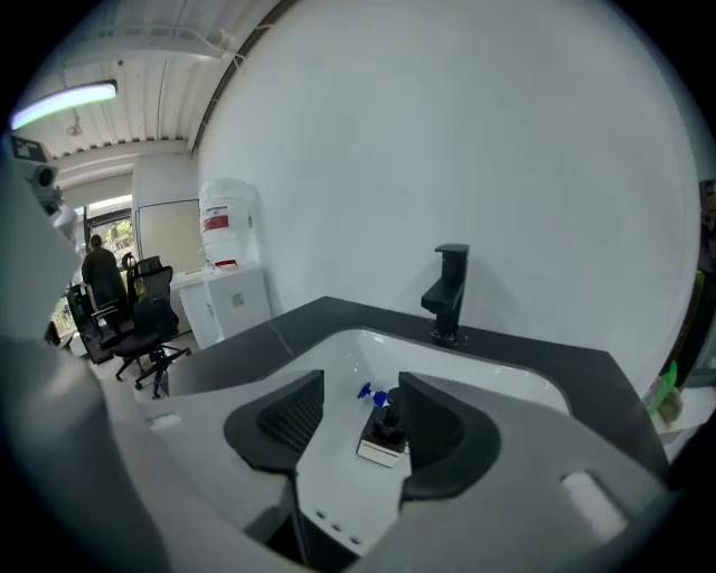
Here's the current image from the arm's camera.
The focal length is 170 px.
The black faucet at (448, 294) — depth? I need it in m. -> 0.209 m
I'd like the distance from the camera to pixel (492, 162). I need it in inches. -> 8.8 in
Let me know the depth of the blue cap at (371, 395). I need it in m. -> 0.320 m
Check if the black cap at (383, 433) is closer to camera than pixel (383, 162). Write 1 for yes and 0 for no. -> 1
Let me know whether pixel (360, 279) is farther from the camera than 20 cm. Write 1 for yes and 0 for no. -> 1
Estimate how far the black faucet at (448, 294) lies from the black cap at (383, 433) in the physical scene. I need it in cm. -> 21.3 cm
